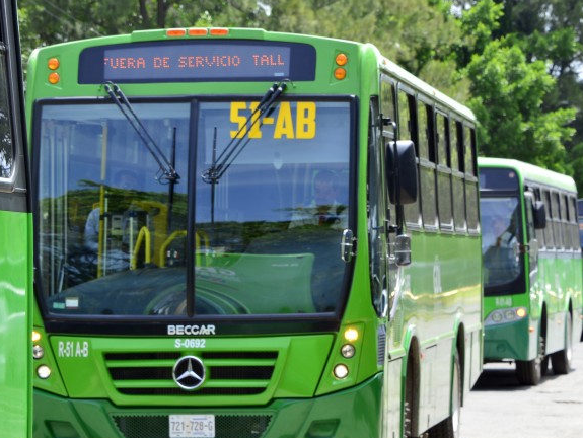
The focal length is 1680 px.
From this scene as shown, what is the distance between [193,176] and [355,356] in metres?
1.58

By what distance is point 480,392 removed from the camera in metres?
21.9

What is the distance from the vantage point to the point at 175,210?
10954 millimetres

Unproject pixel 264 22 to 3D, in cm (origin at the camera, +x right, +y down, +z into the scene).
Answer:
(-58, -415, 3551)

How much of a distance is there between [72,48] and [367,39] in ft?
84.1

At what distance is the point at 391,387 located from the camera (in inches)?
445

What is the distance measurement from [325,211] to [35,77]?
7.25ft

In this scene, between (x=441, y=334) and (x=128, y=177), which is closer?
(x=128, y=177)

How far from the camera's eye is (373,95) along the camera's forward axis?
1113 cm

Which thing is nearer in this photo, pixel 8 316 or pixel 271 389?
pixel 8 316

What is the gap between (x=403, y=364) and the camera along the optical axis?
11.8 meters

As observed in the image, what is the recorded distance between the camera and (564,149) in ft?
180

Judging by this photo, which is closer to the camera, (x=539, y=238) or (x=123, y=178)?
(x=123, y=178)

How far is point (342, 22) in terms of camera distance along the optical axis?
118ft

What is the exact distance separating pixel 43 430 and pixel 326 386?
1.91 m

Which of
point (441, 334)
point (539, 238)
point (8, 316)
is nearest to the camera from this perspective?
point (8, 316)

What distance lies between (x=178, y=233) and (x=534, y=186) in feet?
45.7

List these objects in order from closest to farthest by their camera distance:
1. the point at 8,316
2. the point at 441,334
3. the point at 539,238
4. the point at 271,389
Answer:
the point at 8,316, the point at 271,389, the point at 441,334, the point at 539,238

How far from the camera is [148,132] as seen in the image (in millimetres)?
11106

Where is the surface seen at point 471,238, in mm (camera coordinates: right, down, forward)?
(1741, 191, 16209)

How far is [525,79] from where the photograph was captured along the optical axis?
52.4 metres

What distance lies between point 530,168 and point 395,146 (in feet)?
43.7

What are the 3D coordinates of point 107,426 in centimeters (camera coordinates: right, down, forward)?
(-120, 135, 1092)
